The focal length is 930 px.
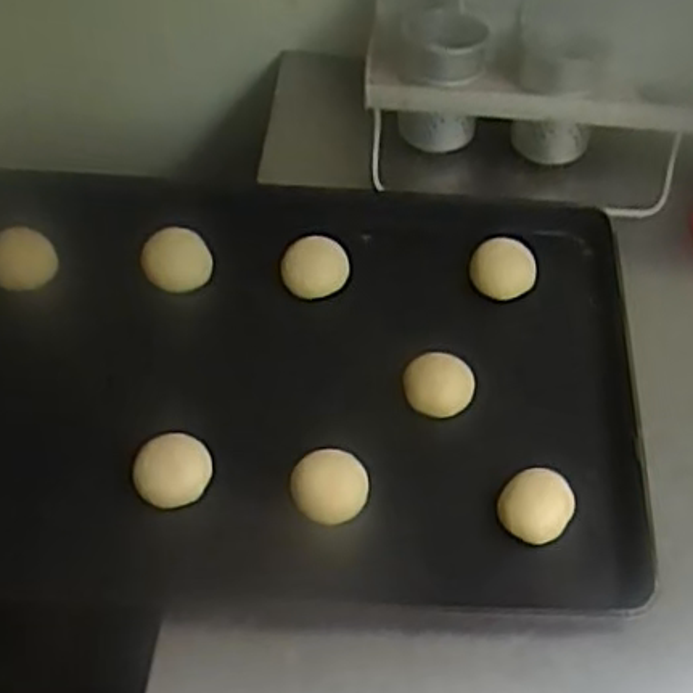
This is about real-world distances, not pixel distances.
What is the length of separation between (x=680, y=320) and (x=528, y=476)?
0.858 feet

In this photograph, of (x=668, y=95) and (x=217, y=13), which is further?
(x=217, y=13)

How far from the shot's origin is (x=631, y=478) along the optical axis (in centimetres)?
70.8

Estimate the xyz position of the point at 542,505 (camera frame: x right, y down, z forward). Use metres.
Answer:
(0.150, 0.122, 0.689)

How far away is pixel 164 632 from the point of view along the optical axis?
2.124 feet

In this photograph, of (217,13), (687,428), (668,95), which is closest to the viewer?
(687,428)

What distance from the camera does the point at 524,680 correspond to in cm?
63.5

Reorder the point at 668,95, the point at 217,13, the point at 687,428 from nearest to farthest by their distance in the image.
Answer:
the point at 687,428, the point at 668,95, the point at 217,13

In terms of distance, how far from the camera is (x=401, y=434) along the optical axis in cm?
76.2

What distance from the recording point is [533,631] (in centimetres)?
65.8

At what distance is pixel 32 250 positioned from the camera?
0.814m

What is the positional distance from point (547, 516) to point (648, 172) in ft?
1.238

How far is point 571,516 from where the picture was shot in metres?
0.700

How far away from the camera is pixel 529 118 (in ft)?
2.920

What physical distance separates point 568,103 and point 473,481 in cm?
37.1

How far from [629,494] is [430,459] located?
0.525 ft

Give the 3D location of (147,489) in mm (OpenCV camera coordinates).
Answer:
(-150, 111, 706)

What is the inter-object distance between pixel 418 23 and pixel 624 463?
44.5 cm

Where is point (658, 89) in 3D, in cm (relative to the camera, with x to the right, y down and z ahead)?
(27.8, -22.2, 85.1)

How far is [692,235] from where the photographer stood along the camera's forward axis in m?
0.897

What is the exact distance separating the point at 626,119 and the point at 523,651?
1.630ft

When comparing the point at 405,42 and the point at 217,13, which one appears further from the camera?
the point at 217,13
